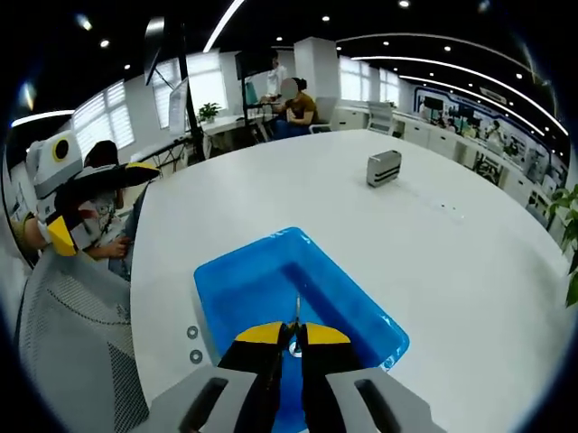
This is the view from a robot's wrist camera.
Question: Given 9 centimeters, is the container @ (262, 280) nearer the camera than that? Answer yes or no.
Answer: no

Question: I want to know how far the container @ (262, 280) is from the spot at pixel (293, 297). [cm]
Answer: About 4.2 centimeters apart.

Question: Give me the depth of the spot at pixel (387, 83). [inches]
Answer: Looks like 161.3 inches.

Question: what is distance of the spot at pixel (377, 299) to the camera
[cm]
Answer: Looks like 18.9 centimeters.

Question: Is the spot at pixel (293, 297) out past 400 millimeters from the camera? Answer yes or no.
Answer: no

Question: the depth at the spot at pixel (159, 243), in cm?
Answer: Roughly 28.3 centimeters.

